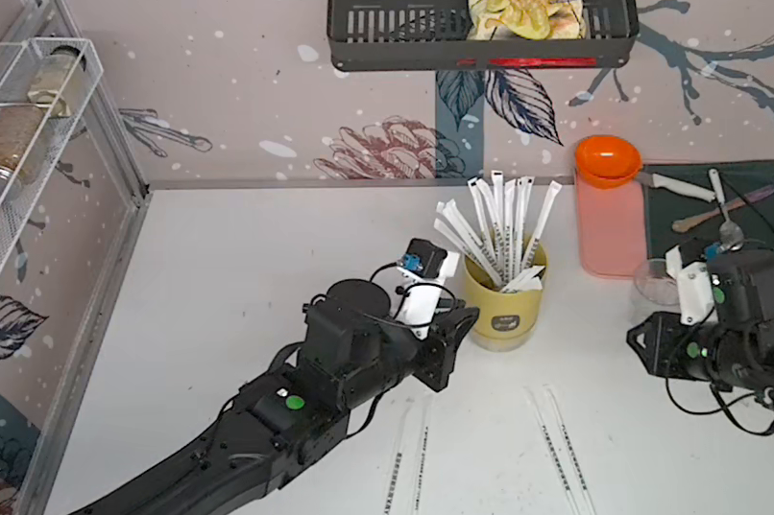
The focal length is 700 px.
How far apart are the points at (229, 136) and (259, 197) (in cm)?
11.7
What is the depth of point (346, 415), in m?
0.598
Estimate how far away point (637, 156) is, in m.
1.204
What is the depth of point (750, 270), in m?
0.591
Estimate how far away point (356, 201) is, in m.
1.300
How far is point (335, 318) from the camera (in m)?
0.580
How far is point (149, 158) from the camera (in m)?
1.229
